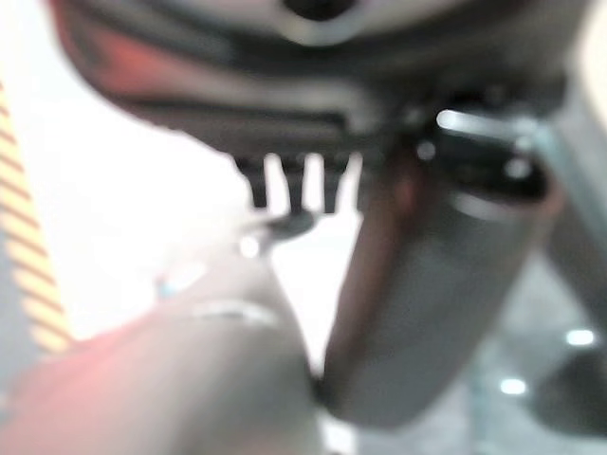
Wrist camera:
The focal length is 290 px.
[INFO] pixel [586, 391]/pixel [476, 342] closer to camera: Pixel [476, 342]
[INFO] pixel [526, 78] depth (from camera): 4.0 cm
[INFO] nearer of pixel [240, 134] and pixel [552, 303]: Pixel [240, 134]
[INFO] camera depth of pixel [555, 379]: 18.8 cm
